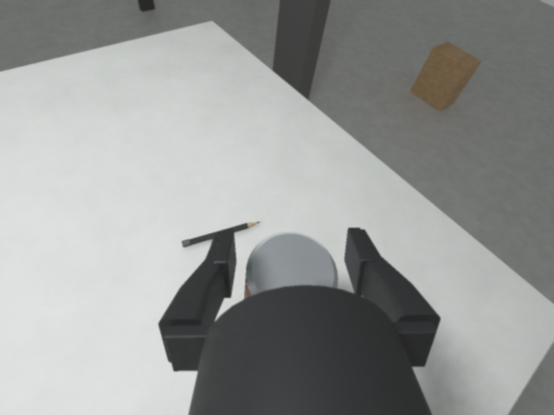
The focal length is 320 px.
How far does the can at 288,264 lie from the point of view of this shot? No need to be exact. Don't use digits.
Twenty-two centimetres
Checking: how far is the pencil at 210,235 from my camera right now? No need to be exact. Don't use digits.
Thirty-six centimetres
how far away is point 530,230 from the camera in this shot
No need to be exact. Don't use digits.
One hundred fifty-two centimetres
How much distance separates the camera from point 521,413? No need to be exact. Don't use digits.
One hundred six centimetres
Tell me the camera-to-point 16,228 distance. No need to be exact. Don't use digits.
Thirty-five centimetres
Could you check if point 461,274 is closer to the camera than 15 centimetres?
No
